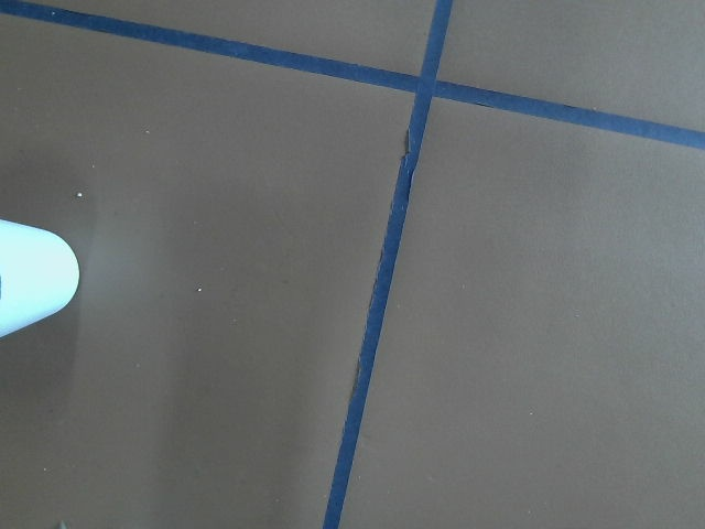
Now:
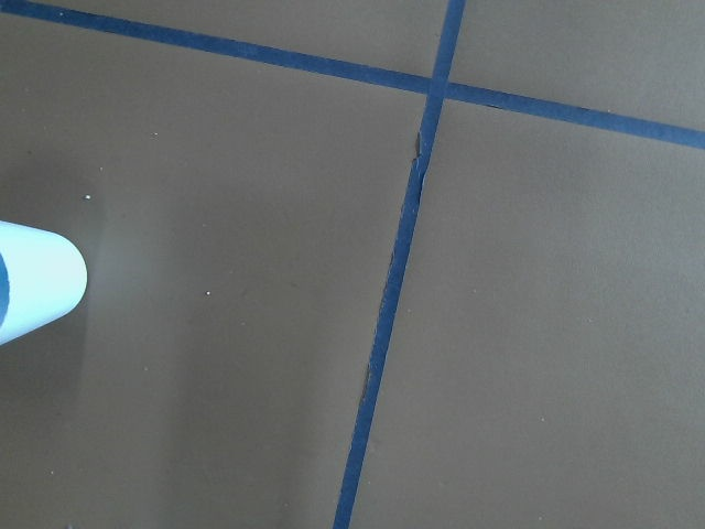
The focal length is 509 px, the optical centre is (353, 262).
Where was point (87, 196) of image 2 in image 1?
[79, 194]
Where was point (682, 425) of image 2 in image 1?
[668, 418]
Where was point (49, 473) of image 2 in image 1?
[41, 470]
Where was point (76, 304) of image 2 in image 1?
[68, 301]
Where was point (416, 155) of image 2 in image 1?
[405, 153]
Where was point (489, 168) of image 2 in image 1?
[477, 165]
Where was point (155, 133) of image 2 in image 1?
[147, 132]
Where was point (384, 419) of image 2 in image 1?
[375, 414]
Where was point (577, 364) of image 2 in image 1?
[565, 358]
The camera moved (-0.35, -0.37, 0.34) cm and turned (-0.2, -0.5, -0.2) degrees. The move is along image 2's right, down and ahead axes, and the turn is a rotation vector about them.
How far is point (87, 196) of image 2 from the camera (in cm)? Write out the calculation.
Same point in image 1: (79, 194)
Lens distortion: small
Without the rotation = (79, 194) rotated by (0.2, 0.5, 0.2) degrees = (85, 192)
Shift in y = 192 − 196 = -4 px, too small to triangulate
Depth by eye ≈ 33.0 cm
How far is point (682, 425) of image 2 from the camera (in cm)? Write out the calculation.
Same point in image 1: (668, 418)
Lens distortion: small
Without the rotation = (668, 418) rotated by (0.2, 0.5, 0.2) degrees = (673, 418)
Shift in x = 673 − 682 = -9 px, too small to triangulate
Depth by eye ≈ 31.7 cm
